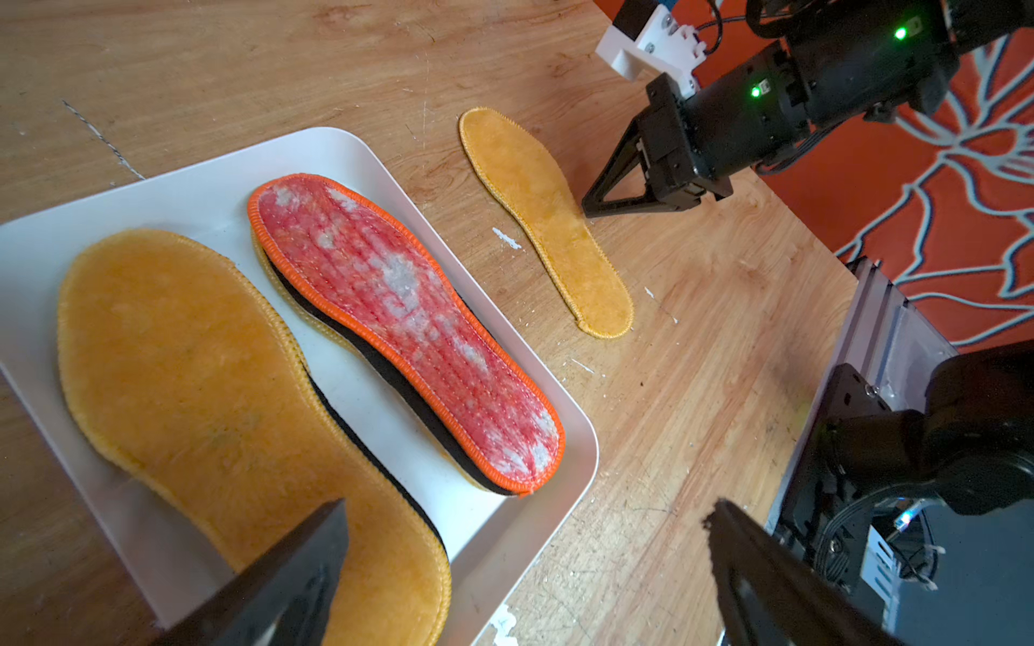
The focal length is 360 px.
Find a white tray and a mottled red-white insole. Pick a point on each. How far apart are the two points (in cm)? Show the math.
White tray: pixel (497, 530), depth: about 21.3 cm
Mottled red-white insole: pixel (357, 263), depth: about 21.9 cm
Offset across the image: about 17.1 cm
Depth offset = 21.9 - 21.3 = 0.6 cm
Straight-line distance = sqrt(offset across the image^2 + depth offset^2) = sqrt(17.1^2 + 0.6^2) = 17.1 cm
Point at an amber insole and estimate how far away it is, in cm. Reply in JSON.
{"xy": [191, 398], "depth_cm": 16.0}
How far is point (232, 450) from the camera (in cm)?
15.8
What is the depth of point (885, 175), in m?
0.443
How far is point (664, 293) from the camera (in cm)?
33.7
